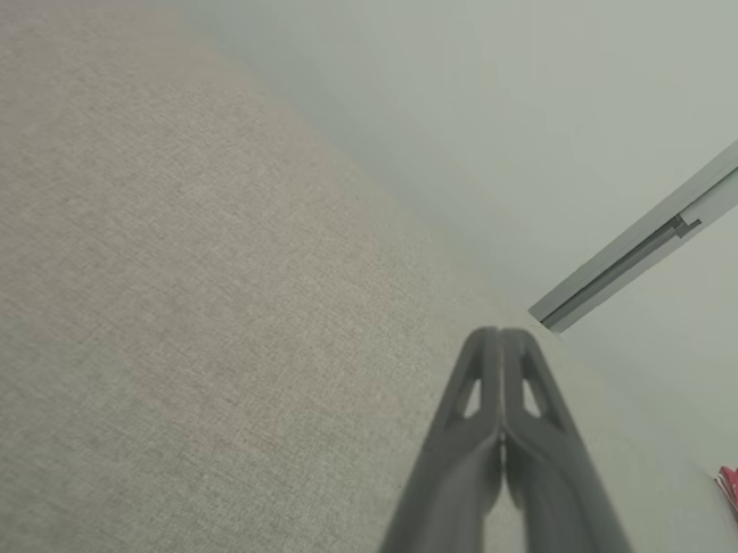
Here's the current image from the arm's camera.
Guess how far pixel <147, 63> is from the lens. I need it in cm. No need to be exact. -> 35 cm
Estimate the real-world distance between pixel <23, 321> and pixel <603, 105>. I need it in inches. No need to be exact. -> 24 in
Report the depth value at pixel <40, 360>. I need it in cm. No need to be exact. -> 20 cm
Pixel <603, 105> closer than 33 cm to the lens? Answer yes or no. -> no
